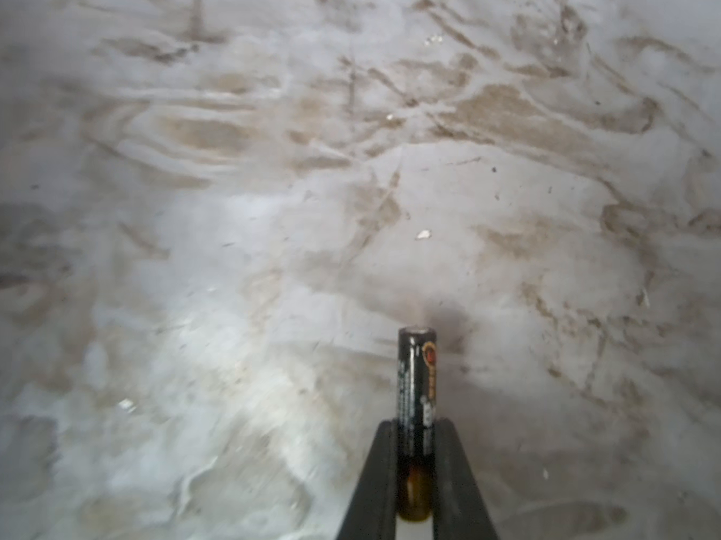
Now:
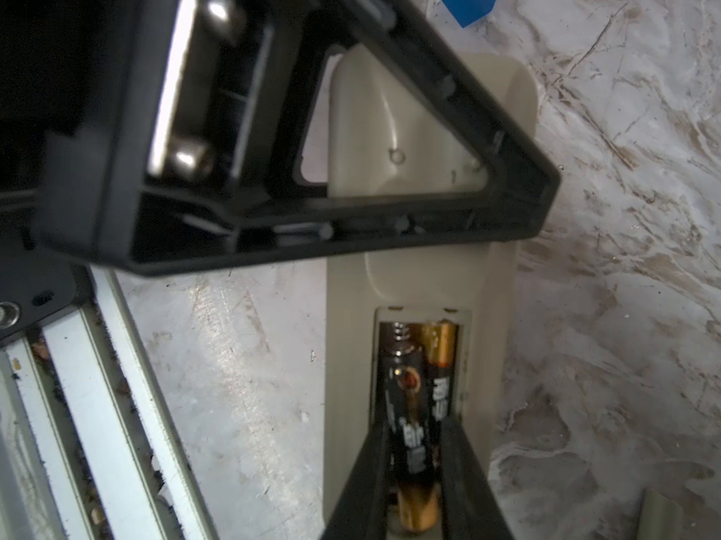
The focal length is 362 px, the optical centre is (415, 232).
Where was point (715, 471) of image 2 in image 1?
[629, 509]
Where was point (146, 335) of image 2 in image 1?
out of view
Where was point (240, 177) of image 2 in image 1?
moved
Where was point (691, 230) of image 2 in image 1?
[562, 19]
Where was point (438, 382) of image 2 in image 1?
moved
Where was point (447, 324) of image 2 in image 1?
moved
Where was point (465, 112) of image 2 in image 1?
moved
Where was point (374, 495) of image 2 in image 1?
on the gripper
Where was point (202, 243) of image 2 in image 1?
moved
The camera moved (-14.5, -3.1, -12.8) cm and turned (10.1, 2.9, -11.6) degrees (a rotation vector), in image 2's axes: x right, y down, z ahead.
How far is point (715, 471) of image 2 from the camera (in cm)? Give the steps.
Same point in image 1: (629, 509)
Lens distortion: small, but non-square pixels can throw off triangulation
Depth ~ 22.2 cm
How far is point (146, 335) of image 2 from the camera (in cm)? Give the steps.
Same point in image 1: out of view, so can't triangulate
Depth ~ 20.7 cm
